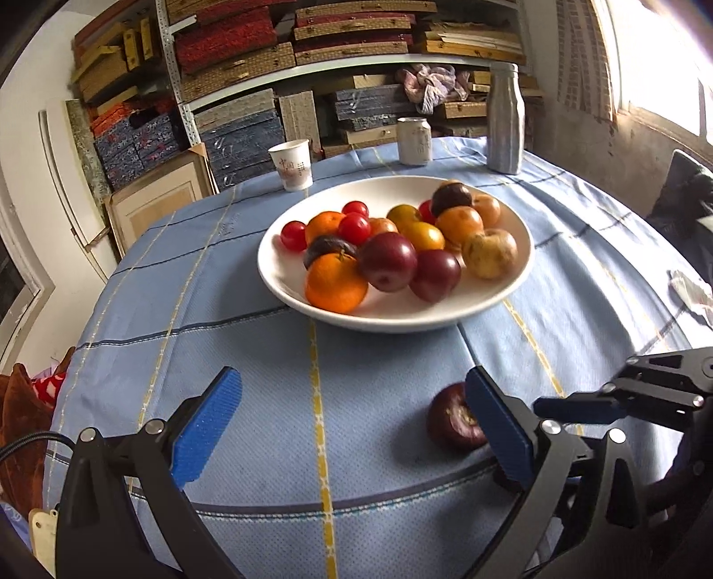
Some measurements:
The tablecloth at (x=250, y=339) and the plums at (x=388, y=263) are 12.9 centimetres apart.
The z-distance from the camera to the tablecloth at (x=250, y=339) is 21.3 centimetres.
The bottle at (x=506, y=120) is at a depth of 34.2 centimetres.
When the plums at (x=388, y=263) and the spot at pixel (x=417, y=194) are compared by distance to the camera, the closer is the plums at (x=388, y=263).
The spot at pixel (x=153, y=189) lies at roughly 98.5 centimetres from the camera.
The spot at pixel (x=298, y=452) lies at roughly 14.1 centimetres from the camera.
